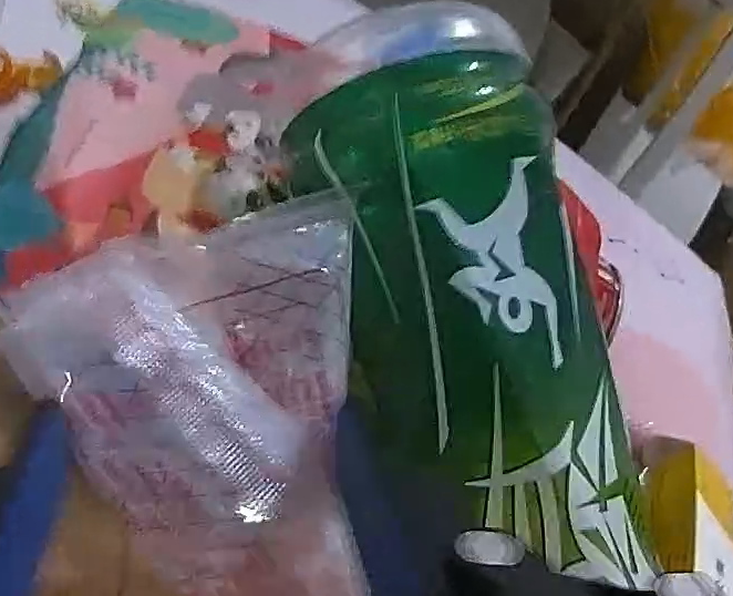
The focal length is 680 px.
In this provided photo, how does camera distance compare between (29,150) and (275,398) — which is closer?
(275,398)

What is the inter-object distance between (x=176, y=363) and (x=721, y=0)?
3.040ft

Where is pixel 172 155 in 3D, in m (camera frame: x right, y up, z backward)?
(-0.054, 0.040, -0.184)

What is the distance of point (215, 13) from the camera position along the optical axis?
0.23 m

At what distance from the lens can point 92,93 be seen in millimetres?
182

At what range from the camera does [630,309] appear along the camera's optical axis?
449mm

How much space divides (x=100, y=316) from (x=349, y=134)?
0.07 metres

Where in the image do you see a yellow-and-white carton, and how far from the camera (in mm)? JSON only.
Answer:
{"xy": [710, 522], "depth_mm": 233}

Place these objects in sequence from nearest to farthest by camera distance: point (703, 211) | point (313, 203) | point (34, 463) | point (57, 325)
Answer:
point (34, 463)
point (57, 325)
point (313, 203)
point (703, 211)

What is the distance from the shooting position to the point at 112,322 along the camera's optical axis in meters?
0.12

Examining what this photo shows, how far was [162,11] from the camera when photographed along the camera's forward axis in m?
0.22

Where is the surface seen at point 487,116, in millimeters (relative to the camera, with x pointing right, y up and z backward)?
(29, 41, -155)

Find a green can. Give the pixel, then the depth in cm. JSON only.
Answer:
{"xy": [477, 301], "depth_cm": 14.7}

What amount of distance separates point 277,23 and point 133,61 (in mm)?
323

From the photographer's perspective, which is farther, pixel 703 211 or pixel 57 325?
pixel 703 211

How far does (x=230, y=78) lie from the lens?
0.21 metres

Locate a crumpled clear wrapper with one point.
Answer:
[188, 400]

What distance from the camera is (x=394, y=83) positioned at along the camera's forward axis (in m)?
0.15

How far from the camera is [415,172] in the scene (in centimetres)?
15.0

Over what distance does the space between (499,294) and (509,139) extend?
0.121 ft
